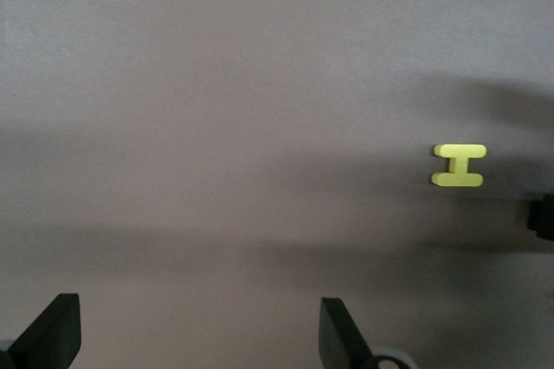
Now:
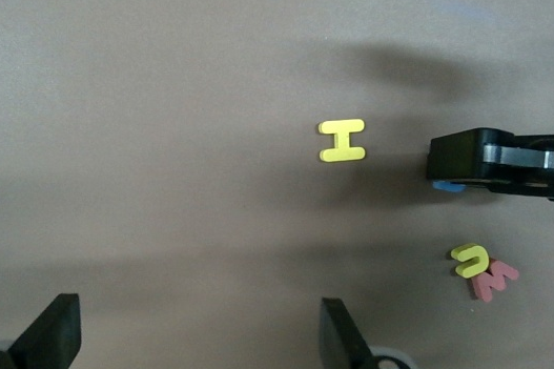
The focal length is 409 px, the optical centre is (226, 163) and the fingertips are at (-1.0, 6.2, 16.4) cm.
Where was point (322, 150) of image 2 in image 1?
[436, 172]
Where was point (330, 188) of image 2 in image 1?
[438, 212]
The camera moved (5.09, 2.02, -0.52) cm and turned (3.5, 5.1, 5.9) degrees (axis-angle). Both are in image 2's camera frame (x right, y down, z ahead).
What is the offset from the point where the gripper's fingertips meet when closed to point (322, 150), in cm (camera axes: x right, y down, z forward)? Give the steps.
Match in image 1: (436, 172)
Lens distortion: small
Corrected for the turn = (436, 172) rotated by (-3.5, -5.1, -5.9) degrees = (393, 177)
Disparity in x = 393 - 322 = 71 px
Pixels from centre = 393 - 226 = 167 px
Depth = (focal length × move right - pixels from centre × move ahead) / disparity = (409 × 5.09 - 167 × (-0.52)) / 71 = (2081.81 - (-86.84)) / 71 = 2168.65 / 71 = 30.5 cm
Right of the camera = (x - centre x) × depth / focal length = (322 - 226) × 30.5 / 409 = 7.2 cm
Down from the camera = (y - centre y) × depth / focal length = (150 - 163) × 30.5 / 409 = -1.0 cm
From the fingertips = (right, down, depth) - fingertips = (7.2, -1.0, 30.5) - (-1.0, 6.2, 16.4) = (8.2, -7.2, 14.1) cm
Would the fingertips close on that exact spot? no
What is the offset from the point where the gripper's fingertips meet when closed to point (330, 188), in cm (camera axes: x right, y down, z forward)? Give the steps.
Match in image 1: (438, 212)
Lens distortion: small
Corrected for the turn = (438, 212) rotated by (-3.5, -5.1, -5.9) degrees = (400, 215)
Disparity in x = 400 - 330 = 70 px
Pixels from centre = 400 - 226 = 174 px
Depth = (focal length × move right - pixels from centre × move ahead) / disparity = (409 × 5.09 - 174 × (-0.52)) / 70 = (2081.81 - (-90.48)) / 70 = 2172.29 / 70 = 31.0 cm
Right of the camera = (x - centre x) × depth / focal length = (330 - 226) × 31.0 / 409 = 7.9 cm
Down from the camera = (y - centre y) × depth / focal length = (188 - 163) × 31.0 / 409 = 1.9 cm
From the fingertips = (right, down, depth) - fingertips = (7.9, 1.9, 31.0) - (-1.0, 6.2, 16.4) = (8.9, -4.3, 14.6) cm
Would the fingertips close on that exact spot? no
